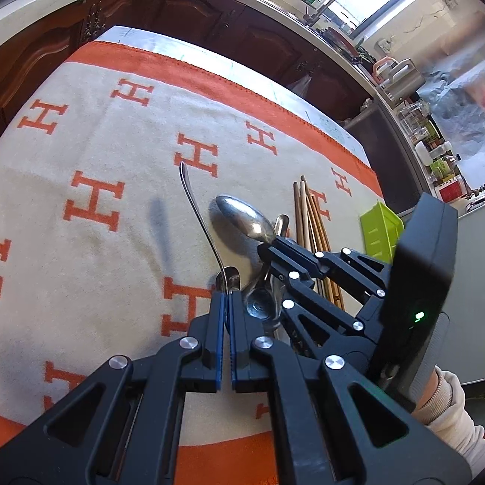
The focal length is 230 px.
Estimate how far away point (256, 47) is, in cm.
68.0
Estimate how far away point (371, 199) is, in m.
0.413
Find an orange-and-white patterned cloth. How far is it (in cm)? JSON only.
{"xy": [83, 258], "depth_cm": 14.1}
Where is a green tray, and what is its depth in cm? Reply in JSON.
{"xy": [383, 228], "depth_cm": 30.1}
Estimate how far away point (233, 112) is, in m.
0.279
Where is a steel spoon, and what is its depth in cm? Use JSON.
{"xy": [248, 219], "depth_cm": 19.6}
